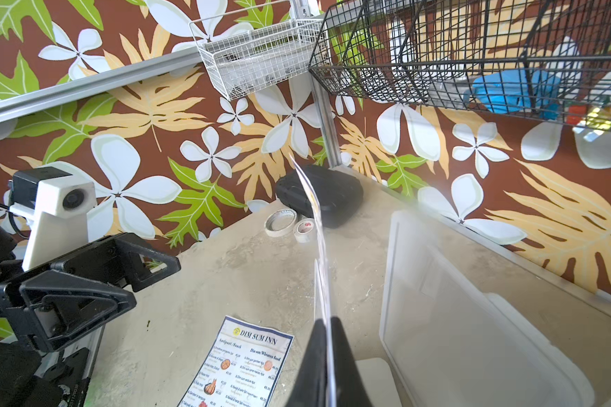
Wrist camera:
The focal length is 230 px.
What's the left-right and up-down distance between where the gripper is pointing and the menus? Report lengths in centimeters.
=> 13.7 centimetres left and 30.5 centimetres down to line up with the menus.
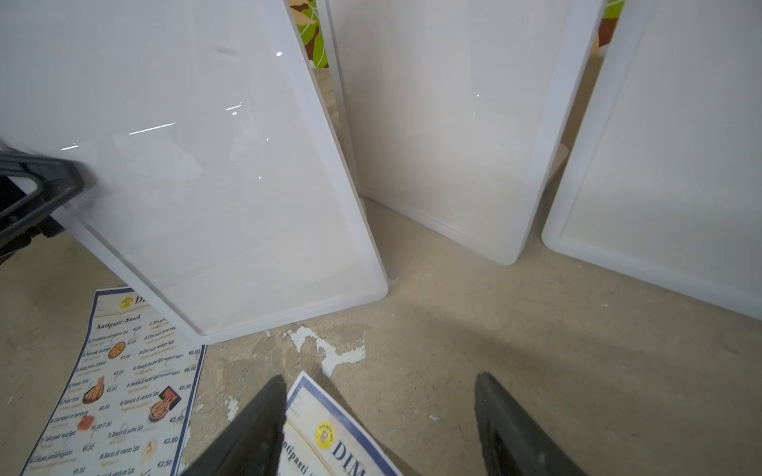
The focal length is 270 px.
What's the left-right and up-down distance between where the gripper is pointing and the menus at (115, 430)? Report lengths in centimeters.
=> 20.3 centimetres left and 12.6 centimetres down to line up with the menus at (115, 430).
